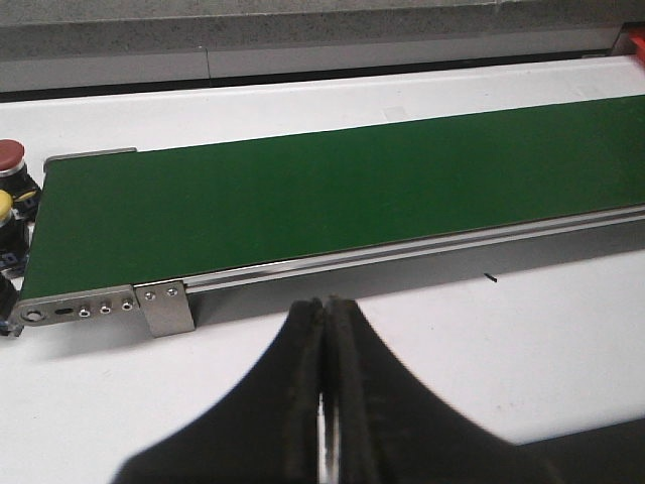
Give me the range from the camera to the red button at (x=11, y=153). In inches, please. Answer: Close to 17 inches.
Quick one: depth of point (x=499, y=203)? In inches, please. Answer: Depth: 17 inches.
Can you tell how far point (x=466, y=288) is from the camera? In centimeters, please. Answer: Point (x=466, y=288) sits about 44 centimeters away.
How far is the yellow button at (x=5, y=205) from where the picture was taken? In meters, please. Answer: Its depth is about 0.39 meters.
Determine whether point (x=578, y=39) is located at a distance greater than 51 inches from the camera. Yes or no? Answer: no
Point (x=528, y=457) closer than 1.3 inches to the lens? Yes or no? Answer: no
